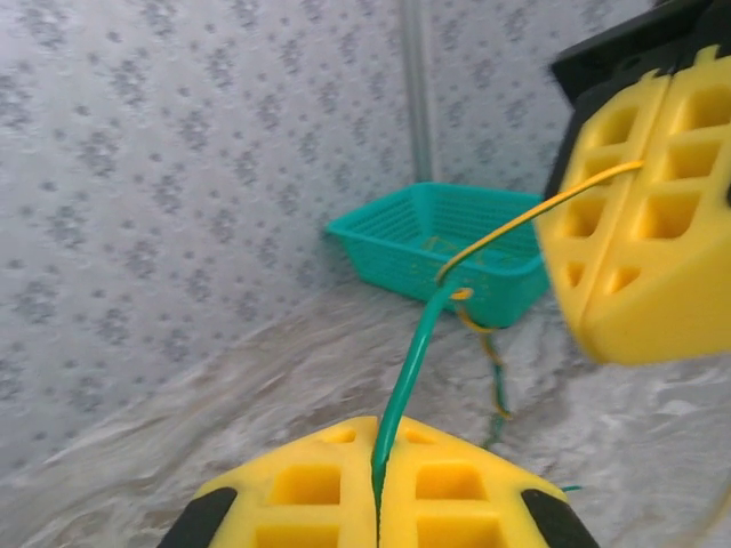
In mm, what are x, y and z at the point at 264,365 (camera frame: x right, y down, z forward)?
(-141, 120, 592)

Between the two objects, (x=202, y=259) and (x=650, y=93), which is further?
(x=202, y=259)

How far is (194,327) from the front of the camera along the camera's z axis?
617mm

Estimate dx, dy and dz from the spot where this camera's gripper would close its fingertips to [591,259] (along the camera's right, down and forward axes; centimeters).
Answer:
(4.7, -3.8, 0.5)

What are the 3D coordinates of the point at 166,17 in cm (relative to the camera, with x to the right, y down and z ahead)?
(-23.5, -29.5, 50.8)

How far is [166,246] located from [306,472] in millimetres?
557

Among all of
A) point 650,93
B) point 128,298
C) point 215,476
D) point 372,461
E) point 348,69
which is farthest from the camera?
point 348,69

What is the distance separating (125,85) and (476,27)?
1.739 feet

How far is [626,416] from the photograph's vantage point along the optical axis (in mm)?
438

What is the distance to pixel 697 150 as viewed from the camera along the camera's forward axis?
3.42 inches

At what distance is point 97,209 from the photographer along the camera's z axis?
1.640 ft

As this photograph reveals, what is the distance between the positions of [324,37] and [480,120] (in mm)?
296

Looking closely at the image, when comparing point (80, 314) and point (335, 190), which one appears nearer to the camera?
point (80, 314)

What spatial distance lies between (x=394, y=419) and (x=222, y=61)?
600 mm

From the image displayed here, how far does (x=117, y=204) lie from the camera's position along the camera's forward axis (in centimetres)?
51.3

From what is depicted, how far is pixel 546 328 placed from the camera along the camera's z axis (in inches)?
22.81

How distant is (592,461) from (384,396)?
0.710 feet

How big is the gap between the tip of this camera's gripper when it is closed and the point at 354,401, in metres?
0.43

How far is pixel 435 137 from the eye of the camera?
85.4 centimetres

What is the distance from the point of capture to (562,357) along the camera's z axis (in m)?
0.53

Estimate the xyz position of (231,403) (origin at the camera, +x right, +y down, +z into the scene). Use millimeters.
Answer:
(-167, 154, 535)

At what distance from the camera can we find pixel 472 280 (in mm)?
559

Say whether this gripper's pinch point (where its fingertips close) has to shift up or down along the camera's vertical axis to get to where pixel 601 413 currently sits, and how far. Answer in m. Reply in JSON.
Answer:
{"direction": "down", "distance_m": 0.104}

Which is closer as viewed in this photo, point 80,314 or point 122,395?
point 80,314

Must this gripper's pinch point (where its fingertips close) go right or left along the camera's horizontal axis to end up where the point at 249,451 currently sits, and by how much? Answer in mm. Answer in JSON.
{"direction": "left", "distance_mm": 128}

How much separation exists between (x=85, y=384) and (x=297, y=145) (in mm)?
426

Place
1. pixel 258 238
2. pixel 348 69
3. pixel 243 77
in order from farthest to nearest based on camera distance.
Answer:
pixel 348 69 → pixel 258 238 → pixel 243 77
